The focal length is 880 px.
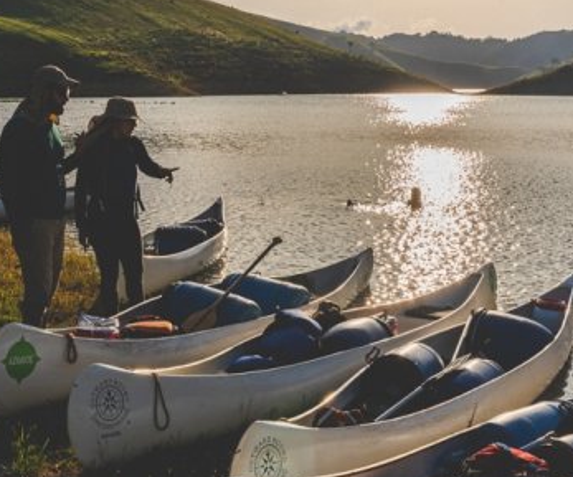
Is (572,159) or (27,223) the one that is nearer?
(27,223)

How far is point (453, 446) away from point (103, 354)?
5.25 meters

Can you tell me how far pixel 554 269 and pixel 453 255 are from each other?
13.3ft

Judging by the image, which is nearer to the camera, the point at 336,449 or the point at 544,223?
the point at 336,449

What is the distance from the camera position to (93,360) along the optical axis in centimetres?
1233

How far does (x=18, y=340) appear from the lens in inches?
465

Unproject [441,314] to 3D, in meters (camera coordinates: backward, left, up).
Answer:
(-16.44, -2.95, -1.44)

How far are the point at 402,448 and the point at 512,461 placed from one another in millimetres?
1781

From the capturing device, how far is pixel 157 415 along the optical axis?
10.8 metres

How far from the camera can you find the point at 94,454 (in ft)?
34.2

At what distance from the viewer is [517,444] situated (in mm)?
9856

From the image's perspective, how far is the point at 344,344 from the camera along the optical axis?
1348 centimetres

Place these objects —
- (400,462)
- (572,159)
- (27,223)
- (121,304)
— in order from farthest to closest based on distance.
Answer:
(572,159)
(121,304)
(27,223)
(400,462)

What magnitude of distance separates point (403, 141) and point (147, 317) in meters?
61.2

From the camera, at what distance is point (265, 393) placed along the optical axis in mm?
12036

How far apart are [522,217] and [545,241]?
17.3 ft

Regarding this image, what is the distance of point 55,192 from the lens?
13.2 m

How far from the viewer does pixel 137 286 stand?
14984mm

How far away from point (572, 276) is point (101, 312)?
9389 mm

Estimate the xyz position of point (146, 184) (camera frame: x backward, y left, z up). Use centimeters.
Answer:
(-4330, 676, 264)

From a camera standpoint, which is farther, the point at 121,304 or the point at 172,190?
the point at 172,190

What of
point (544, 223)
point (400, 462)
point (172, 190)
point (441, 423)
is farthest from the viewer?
point (172, 190)

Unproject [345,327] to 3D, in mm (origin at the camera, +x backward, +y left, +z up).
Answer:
(-13753, -938, -1405)
